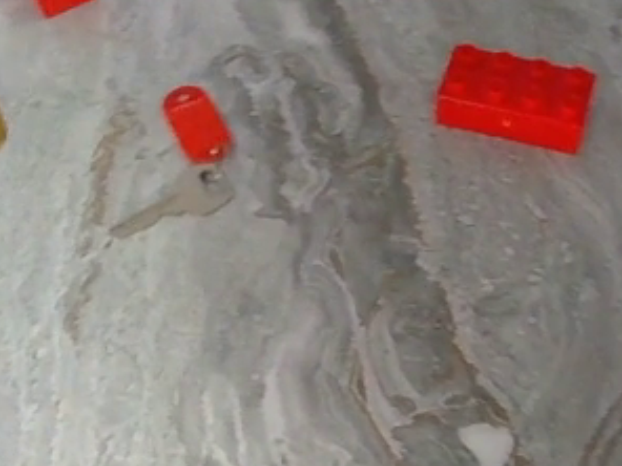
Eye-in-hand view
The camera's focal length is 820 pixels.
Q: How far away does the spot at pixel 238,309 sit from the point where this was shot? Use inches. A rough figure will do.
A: 13 in
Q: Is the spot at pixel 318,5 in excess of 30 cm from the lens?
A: yep
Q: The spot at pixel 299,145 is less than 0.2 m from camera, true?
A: nope
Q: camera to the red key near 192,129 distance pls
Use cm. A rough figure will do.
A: 37 cm
